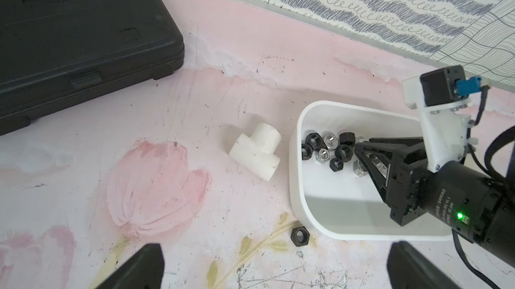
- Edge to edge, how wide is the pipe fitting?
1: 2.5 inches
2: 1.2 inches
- 1: 2.5 inches
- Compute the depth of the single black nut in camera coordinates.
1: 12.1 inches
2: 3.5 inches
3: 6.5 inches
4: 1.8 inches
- 1: 12.1 inches
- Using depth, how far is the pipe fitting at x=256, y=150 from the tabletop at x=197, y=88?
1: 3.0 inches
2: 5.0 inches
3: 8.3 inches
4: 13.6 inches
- 2: 5.0 inches
